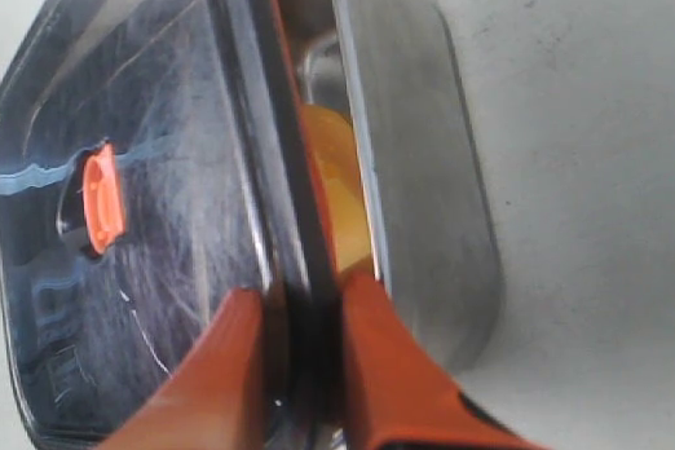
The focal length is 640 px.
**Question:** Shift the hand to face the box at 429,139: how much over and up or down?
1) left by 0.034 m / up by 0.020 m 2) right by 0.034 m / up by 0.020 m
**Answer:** 2)

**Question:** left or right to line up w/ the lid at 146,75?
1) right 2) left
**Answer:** 2)

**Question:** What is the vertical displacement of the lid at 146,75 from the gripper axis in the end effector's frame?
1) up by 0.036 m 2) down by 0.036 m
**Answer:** 1)

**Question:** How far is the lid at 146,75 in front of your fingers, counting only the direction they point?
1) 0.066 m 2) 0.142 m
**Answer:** 1)

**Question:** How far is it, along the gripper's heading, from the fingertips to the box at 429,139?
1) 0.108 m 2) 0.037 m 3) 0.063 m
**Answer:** 3)

